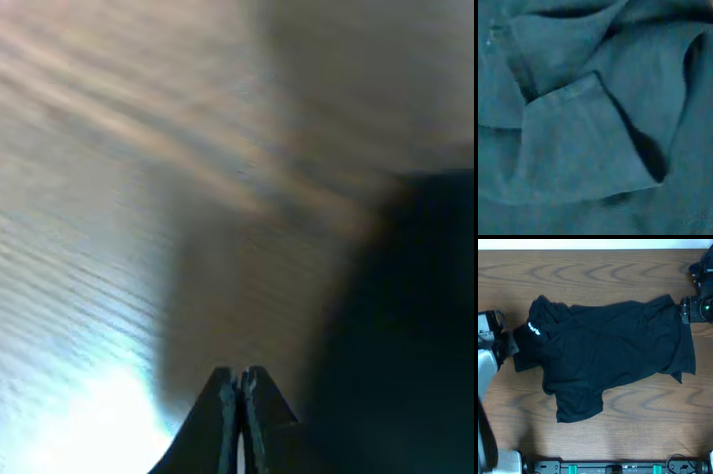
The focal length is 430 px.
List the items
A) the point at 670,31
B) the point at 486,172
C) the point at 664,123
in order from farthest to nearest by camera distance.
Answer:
the point at 486,172 → the point at 664,123 → the point at 670,31

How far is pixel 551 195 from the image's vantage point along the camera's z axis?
0.785 feet

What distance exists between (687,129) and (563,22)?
8.8 centimetres

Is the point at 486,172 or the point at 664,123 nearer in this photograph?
the point at 664,123

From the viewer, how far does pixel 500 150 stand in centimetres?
26.0

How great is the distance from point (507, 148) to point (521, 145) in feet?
0.068

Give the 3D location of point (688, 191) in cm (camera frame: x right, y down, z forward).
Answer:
(5.3, 4.2, 23.5)

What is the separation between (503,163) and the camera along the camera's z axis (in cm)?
25.6

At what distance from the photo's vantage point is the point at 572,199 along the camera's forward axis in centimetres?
23.8

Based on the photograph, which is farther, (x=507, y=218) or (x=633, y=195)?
(x=507, y=218)

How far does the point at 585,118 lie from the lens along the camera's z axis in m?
0.237

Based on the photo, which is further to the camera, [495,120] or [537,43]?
[495,120]

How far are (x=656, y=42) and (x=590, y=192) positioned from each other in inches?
3.49

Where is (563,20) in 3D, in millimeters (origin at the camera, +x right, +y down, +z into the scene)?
(-15, -50, 225)

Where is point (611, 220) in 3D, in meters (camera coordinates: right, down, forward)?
(0.010, 0.059, 0.245)

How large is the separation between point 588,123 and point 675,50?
65 mm

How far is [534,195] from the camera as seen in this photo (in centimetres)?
24.1

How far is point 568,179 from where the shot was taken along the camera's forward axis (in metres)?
0.237

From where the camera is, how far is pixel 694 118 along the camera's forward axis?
23.3cm

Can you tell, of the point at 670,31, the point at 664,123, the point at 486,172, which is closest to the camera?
the point at 670,31

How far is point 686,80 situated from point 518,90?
3.69 inches

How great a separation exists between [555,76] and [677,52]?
0.248 ft

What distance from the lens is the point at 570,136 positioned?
238 mm
